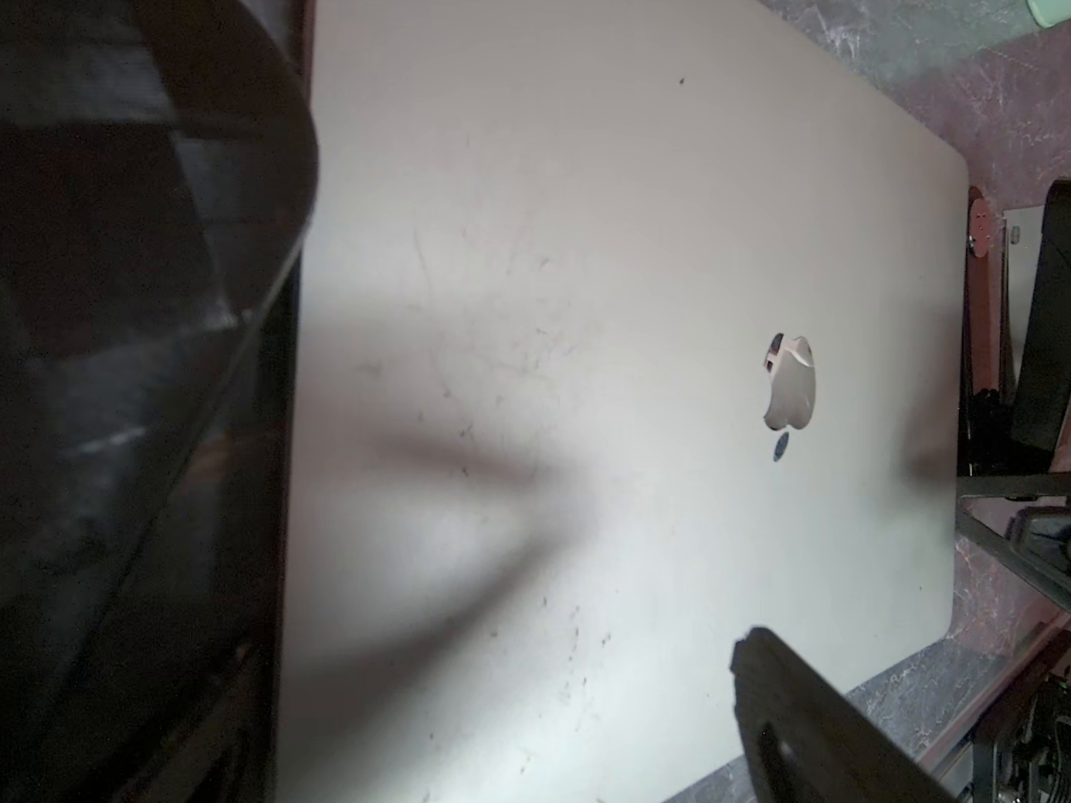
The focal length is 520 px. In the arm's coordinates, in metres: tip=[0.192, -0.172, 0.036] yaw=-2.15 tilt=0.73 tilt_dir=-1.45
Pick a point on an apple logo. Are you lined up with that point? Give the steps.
Apple logo: pixel (791, 357)
Spot straight below the gripper: (465, 622)
Offset right in the image ≈ 0.117 m
Offset up in the image ≈ 0.049 m
Image right, in the arm's axes = (cos(yaw), sin(yaw)) = (cos(-2.15), sin(-2.15)) = (-0.547, -0.837)
Image up, in the arm's axes = (-sin(yaw), cos(yaw)) = (0.837, -0.547)
Move = offset right × image right + offset up × image up = 0.117 × (-0.547, -0.837) + 0.049 × (0.837, -0.547) = (-0.023, -0.125) m
Target = tip + move = (0.192, -0.172) + (-0.023, -0.125) = (0.169, -0.297) m
Distance to move = √((-0.023)² + (-0.125)²) = 0.127 m
Lined up (within 0.02 m)? 0.127 ≥ 0.02, so no
